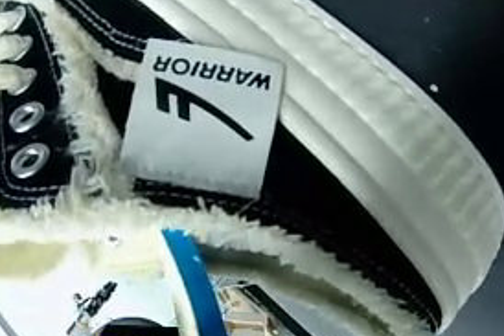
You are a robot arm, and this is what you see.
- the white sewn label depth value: 9.1 cm
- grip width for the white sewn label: 3.6 cm
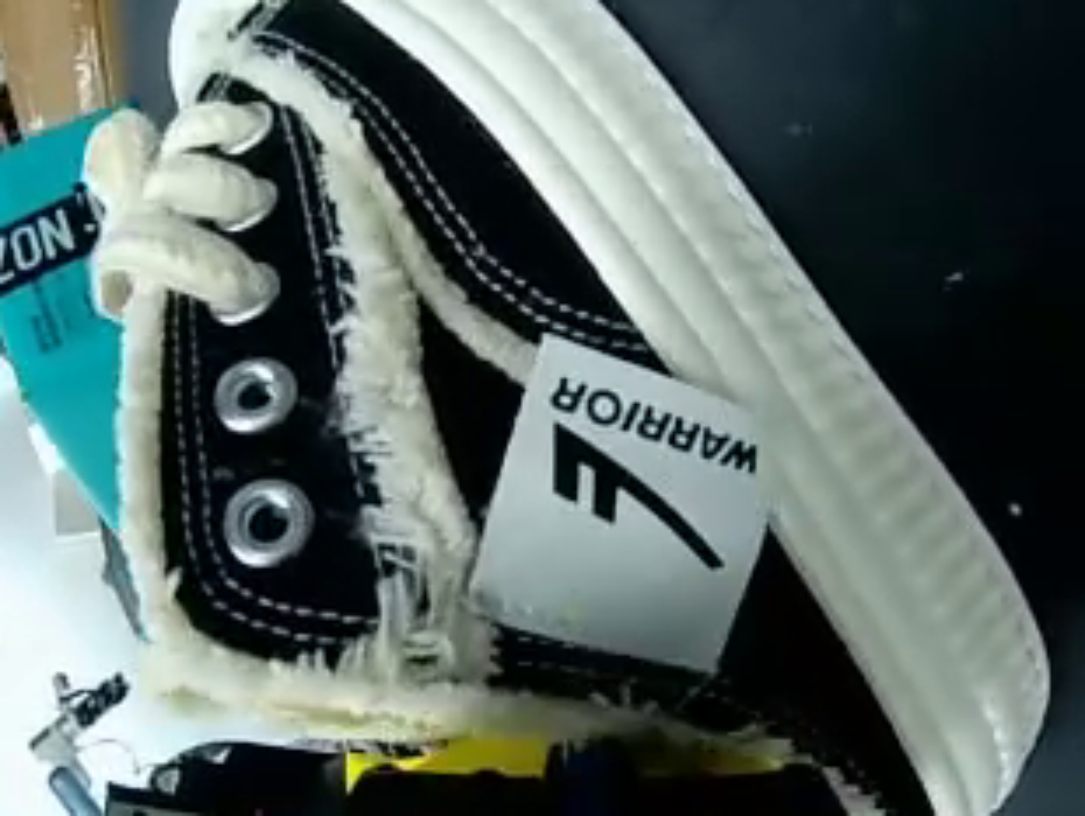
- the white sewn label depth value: 9.0 cm
